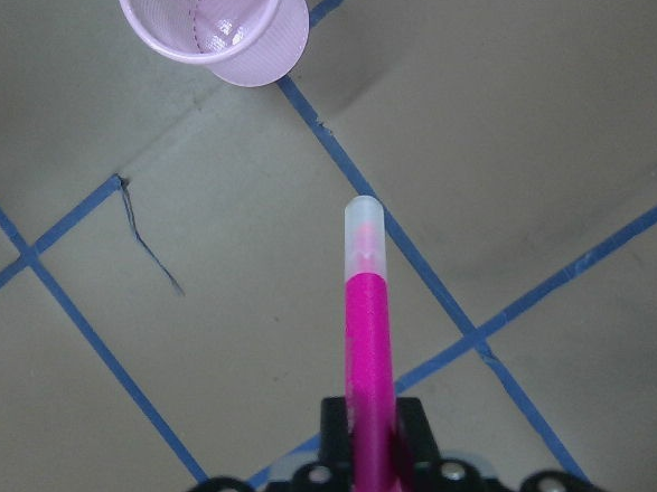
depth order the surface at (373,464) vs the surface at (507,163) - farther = The surface at (507,163)
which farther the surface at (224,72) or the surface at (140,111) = The surface at (140,111)
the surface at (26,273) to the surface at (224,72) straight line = 239 mm
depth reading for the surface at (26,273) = 412 mm
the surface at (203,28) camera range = 361 mm
